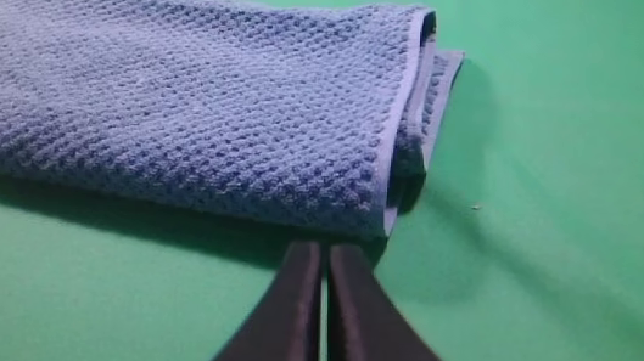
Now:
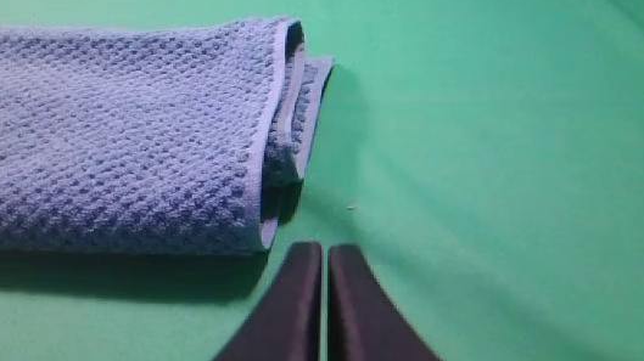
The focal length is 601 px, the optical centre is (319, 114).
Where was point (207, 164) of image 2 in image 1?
[337, 144]
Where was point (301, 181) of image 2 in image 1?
[424, 174]
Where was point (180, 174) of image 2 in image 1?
[310, 150]
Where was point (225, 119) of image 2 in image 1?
[355, 102]
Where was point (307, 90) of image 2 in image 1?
[436, 82]
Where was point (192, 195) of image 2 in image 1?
[322, 172]
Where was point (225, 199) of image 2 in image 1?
[354, 181]
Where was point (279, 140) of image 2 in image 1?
[409, 129]
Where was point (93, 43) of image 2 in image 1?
[232, 14]
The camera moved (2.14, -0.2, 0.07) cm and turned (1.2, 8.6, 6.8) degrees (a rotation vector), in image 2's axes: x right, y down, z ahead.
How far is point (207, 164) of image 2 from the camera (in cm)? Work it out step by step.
Match in image 1: (337, 144)
Lens distortion: small
Without the rotation = (337, 144) rotated by (-1.2, -8.6, -6.8) degrees = (251, 160)
Shift in x = 251 − 207 = 44 px
Pixels from centre = 251 − 319 = -68 px
Depth = (focal length × move right − pixels from centre × move ahead) ÷ shift = (601 × 2.14 − (-68) × 0.07) ÷ 44 = (1286.14 − (-4.76)) ÷ 44 = 1290.9 ÷ 44 = 29.3 cm
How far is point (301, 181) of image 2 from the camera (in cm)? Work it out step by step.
Match in image 1: (424, 174)
Lens distortion: small
Without the rotation = (424, 174) rotated by (-1.2, -8.6, -6.8) degrees = (340, 178)
Shift in x = 340 − 301 = 39 px
Pixels from centre = 340 − 319 = 21 px
Depth = (focal length × move right − pixels from centre × move ahead) ÷ shift = (601 × 2.14 − 21 × 0.07) ÷ 39 = (1286.14 − 1.47) ÷ 39 = 1284.67 ÷ 39 = 32.9 cm
